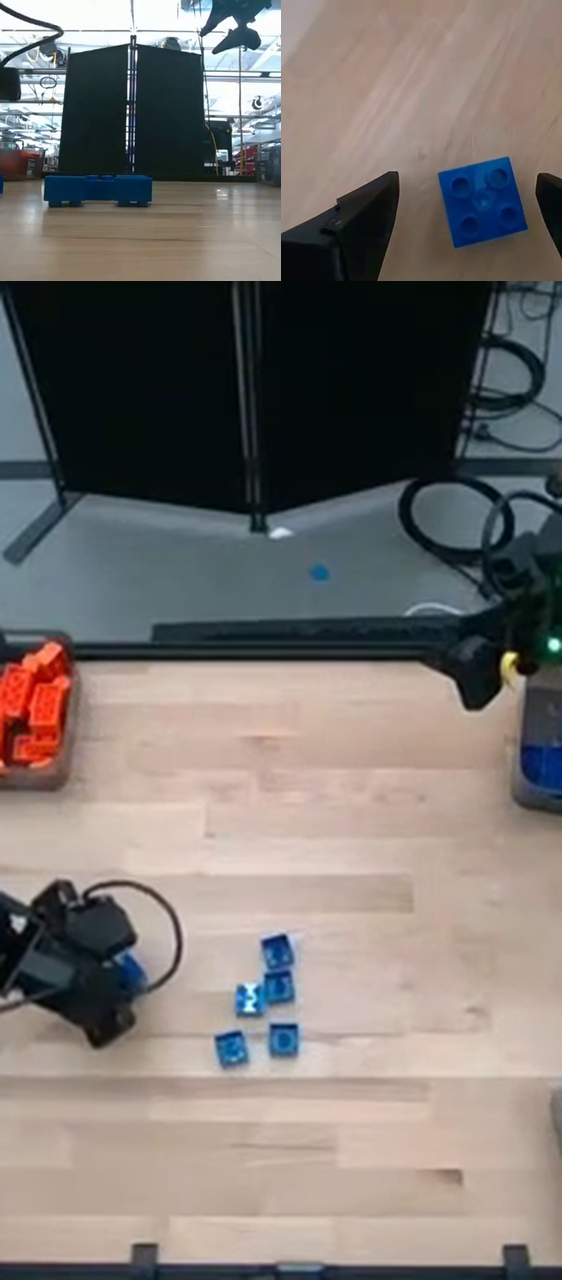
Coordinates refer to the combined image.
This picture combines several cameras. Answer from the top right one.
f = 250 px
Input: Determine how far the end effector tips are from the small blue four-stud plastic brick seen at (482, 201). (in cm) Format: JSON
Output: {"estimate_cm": 0.9}
